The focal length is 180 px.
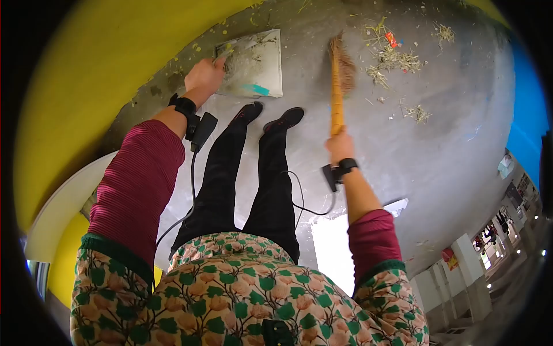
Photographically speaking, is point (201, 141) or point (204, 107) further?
point (204, 107)

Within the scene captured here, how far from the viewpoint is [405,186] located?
1.261 m

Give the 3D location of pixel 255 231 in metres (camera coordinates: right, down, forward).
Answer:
(-0.082, 0.161, 0.497)

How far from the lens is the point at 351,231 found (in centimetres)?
31.3

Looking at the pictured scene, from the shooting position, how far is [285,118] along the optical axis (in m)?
0.867

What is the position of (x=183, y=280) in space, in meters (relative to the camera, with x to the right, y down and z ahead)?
(-0.104, 0.108, 0.140)

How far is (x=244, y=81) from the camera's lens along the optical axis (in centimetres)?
75.6

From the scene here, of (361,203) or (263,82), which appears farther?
(263,82)

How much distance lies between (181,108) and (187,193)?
1173 millimetres

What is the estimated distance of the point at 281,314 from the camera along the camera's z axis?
0.135 metres

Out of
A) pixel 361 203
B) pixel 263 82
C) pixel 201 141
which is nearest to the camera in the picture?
pixel 201 141

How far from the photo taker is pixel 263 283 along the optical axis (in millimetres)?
174

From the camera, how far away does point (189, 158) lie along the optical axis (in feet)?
3.433

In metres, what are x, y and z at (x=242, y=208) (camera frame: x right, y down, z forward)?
(-0.297, 0.233, 1.238)

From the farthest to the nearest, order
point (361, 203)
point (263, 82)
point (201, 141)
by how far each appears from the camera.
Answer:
point (263, 82)
point (361, 203)
point (201, 141)

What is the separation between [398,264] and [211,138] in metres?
1.021

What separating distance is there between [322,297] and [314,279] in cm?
3.1

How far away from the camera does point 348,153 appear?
1.458 feet

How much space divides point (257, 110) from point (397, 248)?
807 millimetres

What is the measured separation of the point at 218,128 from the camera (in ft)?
3.065

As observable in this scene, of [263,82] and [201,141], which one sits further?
[263,82]

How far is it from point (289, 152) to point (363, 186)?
0.754 metres

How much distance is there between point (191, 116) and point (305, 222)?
1373mm
